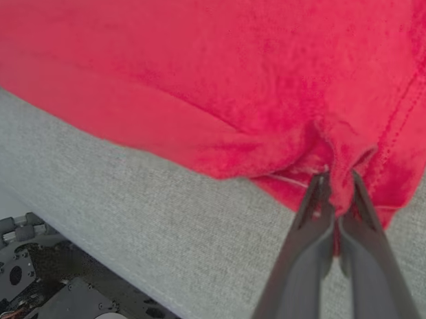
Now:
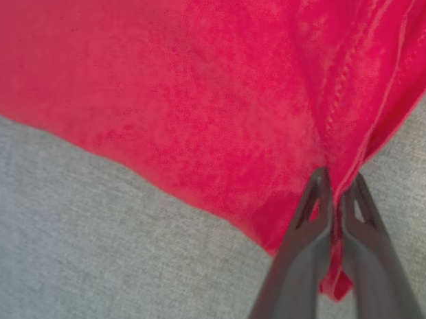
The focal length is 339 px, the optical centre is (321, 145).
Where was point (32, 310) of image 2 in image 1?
[140, 161]
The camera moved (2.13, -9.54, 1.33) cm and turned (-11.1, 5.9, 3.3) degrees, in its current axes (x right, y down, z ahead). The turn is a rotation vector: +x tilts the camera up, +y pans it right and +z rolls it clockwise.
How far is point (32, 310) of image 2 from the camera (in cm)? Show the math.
Same point in image 1: (140, 161)
Lens distortion: too large to triangulate
Depth by eye ≈ 15.1 cm
